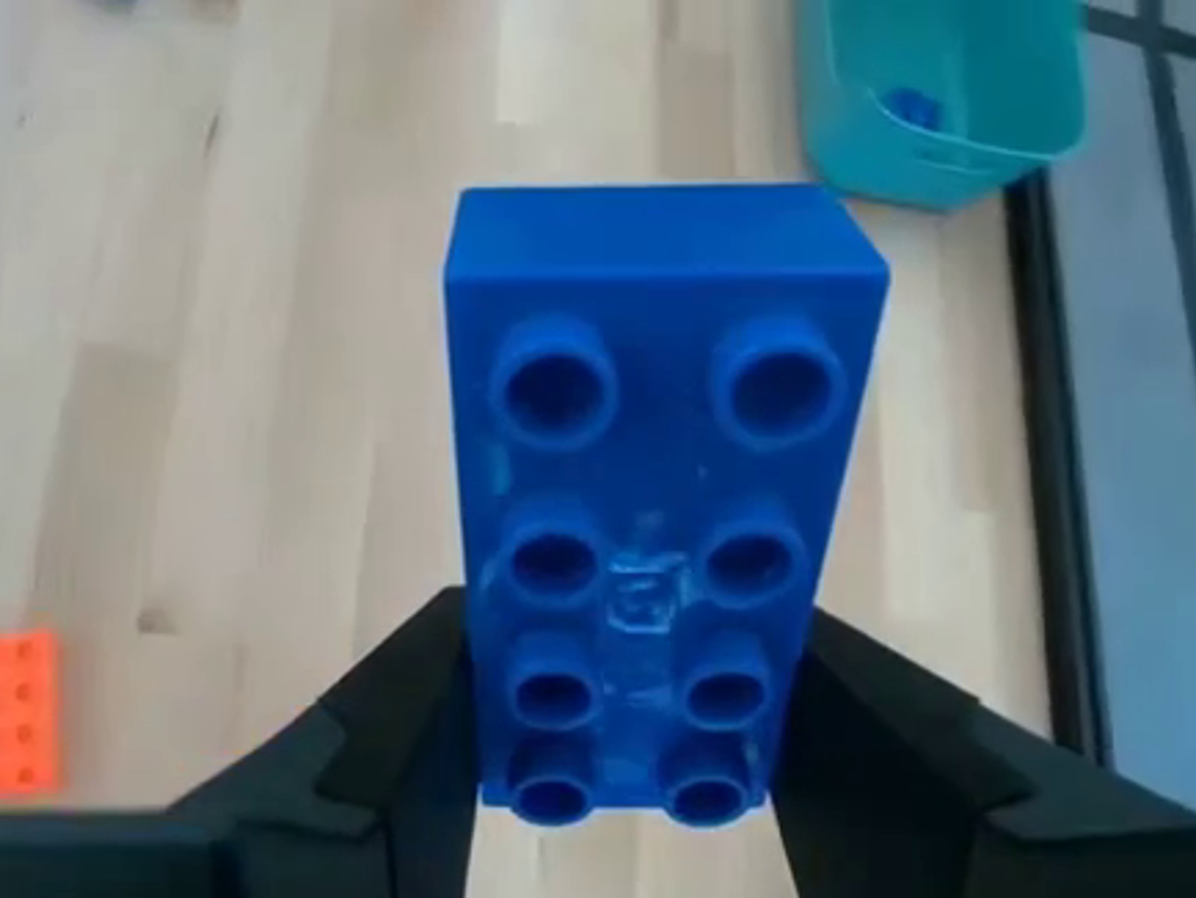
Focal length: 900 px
Question: In a depth map coloured red for near and blue for far, would the orange oblong block @ (9, 698) be bluer than the blue block @ (665, 307)?
Answer: yes

Question: Suppose this picture is shown in a mirrored, selfie-style preview. Does the blue block @ (665, 307) appear on the right or left side of the orange oblong block @ (9, 698)?
Answer: left

Question: Counting the blue block @ (665, 307) and the orange oblong block @ (9, 698), how many lie further left in the image than the orange oblong block @ (9, 698): one or none?
Answer: none

Question: If the true camera distance of the blue block @ (665, 307) were mistakenly recorded as the distance of the orange oblong block @ (9, 698), would the recorded value for the orange oblong block @ (9, 698) be too low or too high?
Answer: too low

